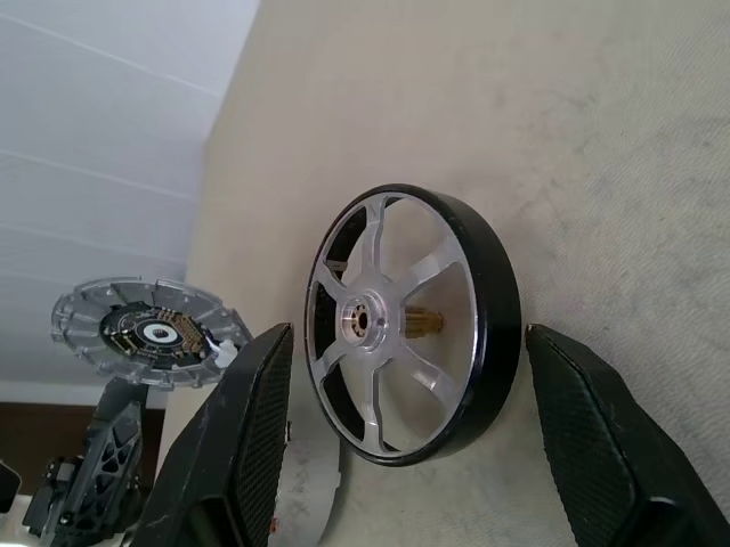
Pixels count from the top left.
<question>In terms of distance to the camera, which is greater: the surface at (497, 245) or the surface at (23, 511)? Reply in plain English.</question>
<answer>Of the two, the surface at (497, 245) and the surface at (23, 511), the farther is the surface at (23, 511).</answer>
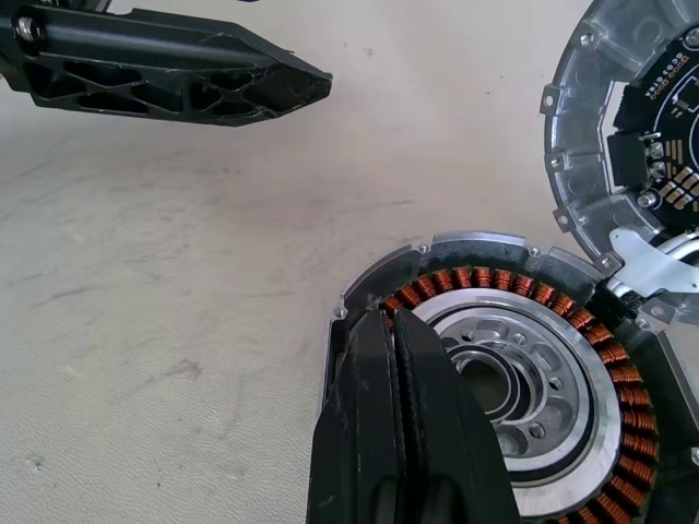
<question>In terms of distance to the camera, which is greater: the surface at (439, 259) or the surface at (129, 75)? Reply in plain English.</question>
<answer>Of the two, the surface at (439, 259) and the surface at (129, 75), the farther is the surface at (439, 259).</answer>
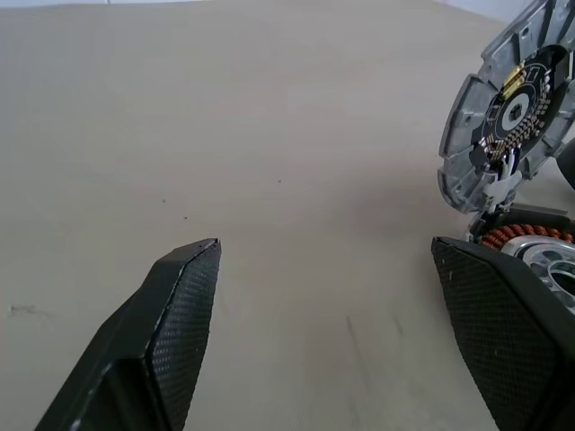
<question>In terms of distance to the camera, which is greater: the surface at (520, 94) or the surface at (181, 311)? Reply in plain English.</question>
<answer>Of the two, the surface at (520, 94) and the surface at (181, 311), the farther is the surface at (520, 94).</answer>
